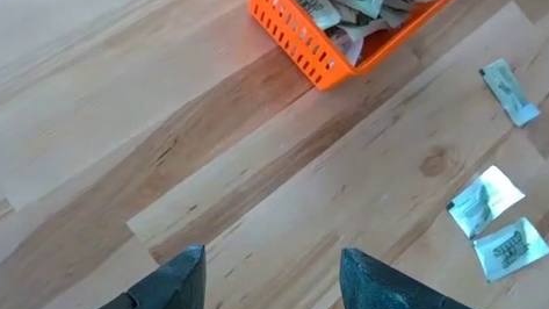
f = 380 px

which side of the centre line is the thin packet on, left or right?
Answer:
Right
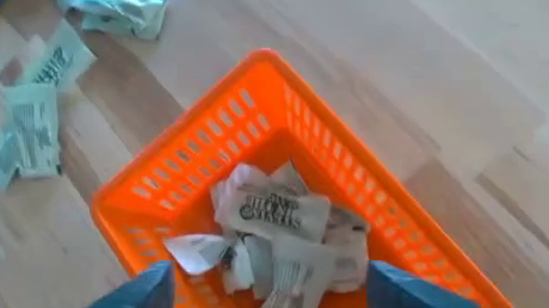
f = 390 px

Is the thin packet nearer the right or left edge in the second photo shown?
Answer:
Left
